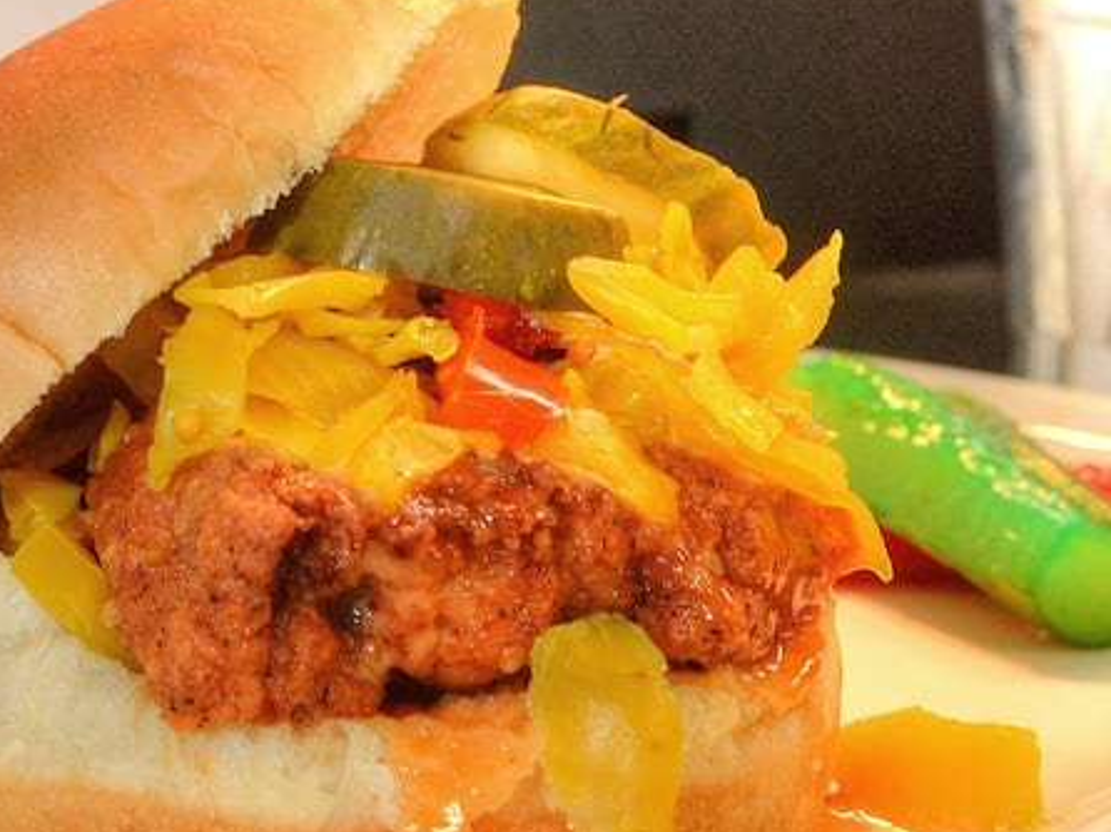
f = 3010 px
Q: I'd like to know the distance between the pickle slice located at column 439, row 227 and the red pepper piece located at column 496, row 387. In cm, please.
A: 1.9 cm
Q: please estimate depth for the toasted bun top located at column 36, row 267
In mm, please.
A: 334 mm
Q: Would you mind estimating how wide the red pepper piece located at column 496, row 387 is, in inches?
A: 0.5 in
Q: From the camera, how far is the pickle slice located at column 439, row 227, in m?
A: 0.336 m
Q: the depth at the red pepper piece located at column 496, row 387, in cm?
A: 33.6 cm
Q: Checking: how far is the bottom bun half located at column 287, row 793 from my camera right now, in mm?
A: 331 mm
